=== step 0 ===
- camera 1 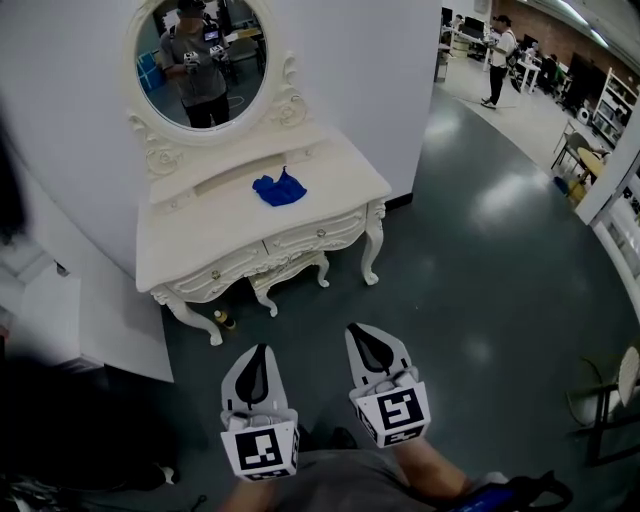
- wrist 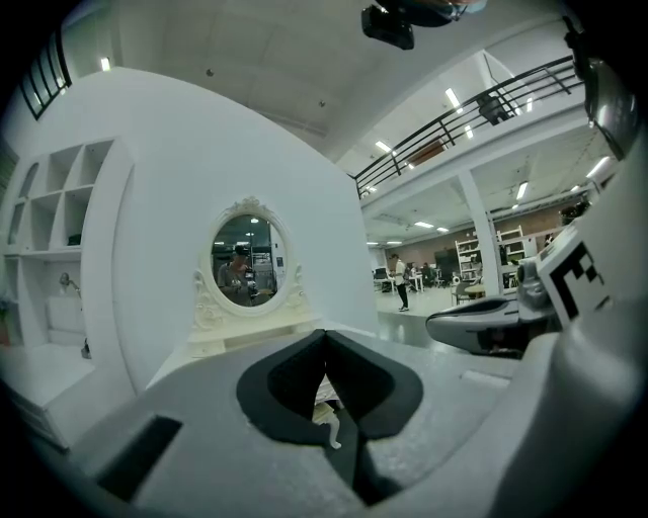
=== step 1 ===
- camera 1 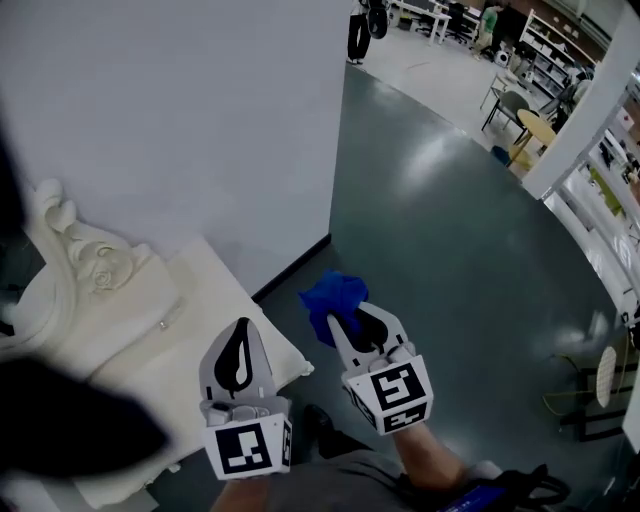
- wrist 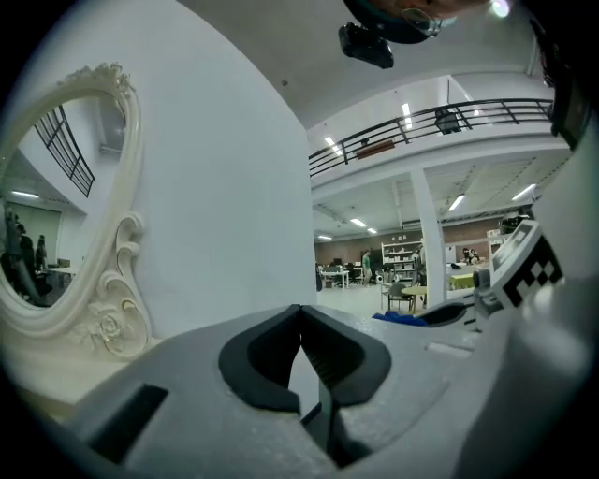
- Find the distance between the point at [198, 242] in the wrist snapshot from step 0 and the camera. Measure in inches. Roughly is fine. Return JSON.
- {"estimate_in": 25}
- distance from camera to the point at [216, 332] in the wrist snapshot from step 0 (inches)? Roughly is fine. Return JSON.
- {"estimate_in": 24}
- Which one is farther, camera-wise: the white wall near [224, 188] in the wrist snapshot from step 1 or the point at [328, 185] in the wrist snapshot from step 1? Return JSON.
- {"estimate": "point at [328, 185] in the wrist snapshot from step 1"}
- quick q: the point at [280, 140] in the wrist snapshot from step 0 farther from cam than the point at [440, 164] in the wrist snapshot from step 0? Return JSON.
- {"estimate": false}
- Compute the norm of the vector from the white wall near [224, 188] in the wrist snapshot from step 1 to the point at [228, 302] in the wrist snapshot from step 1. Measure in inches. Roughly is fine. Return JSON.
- {"estimate_in": 14}
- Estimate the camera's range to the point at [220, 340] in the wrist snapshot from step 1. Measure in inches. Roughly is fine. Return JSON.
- {"estimate_in": 2}
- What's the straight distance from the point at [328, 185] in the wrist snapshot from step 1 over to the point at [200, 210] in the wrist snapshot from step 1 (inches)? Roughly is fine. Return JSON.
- {"estimate_in": 111}
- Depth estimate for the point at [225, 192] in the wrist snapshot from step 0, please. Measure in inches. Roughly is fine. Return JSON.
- {"estimate_in": 29}
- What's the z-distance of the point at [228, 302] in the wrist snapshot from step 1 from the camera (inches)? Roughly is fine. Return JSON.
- {"estimate_in": 15}
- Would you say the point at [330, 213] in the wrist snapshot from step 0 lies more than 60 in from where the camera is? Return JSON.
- {"estimate": false}
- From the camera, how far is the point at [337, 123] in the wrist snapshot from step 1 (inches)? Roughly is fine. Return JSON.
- {"estimate_in": 128}
